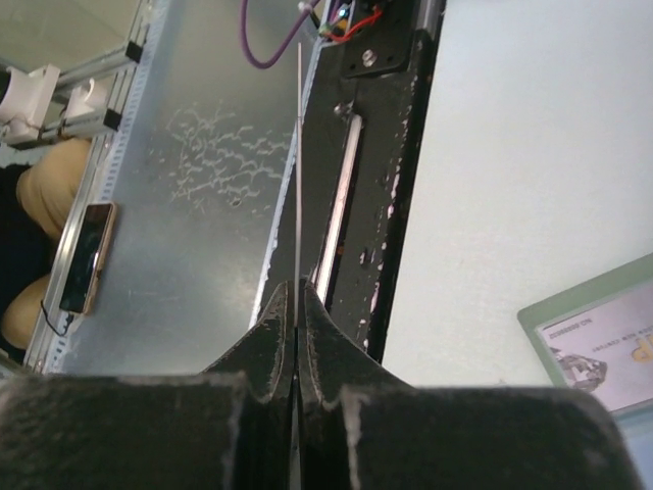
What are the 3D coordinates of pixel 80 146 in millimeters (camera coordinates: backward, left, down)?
(-738, 430, -172)

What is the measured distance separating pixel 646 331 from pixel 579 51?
202 mm

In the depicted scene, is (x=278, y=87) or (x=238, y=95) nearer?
(x=278, y=87)

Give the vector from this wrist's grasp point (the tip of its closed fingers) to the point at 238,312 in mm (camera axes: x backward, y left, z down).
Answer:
(-284, 78, 50)

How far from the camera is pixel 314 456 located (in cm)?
5.4

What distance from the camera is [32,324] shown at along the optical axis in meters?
0.775

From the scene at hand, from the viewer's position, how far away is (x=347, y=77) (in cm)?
43.3

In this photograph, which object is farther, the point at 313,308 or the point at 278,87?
the point at 278,87

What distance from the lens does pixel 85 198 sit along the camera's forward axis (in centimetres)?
68.1

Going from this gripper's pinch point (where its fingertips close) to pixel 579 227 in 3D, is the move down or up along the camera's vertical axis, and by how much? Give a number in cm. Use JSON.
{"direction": "up", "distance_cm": 2.9}

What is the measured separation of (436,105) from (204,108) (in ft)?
1.038

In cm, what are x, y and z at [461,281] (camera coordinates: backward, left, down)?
(-32.8, -9.8, 2.6)

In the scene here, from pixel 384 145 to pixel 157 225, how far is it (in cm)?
31.5

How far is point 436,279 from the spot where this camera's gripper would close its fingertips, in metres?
0.211

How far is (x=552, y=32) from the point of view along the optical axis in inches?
13.44

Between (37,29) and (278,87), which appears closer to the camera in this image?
(278,87)

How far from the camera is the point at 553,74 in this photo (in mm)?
332

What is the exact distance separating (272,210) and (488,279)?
0.218 metres

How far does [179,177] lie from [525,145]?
402 mm

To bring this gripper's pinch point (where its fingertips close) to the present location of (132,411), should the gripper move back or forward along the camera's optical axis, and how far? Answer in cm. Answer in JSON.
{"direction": "back", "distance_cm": 11.8}

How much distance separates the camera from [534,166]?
12.67 inches

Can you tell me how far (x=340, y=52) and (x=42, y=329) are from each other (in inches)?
23.32

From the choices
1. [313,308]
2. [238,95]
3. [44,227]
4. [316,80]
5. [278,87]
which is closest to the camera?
[313,308]

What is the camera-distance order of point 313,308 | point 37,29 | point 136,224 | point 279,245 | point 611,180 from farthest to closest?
1. point 37,29
2. point 136,224
3. point 279,245
4. point 611,180
5. point 313,308

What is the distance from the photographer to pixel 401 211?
1.224ft

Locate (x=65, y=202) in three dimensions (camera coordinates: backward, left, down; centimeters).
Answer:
(-75.6, 46.6, -7.6)

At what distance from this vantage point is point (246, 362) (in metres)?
0.083
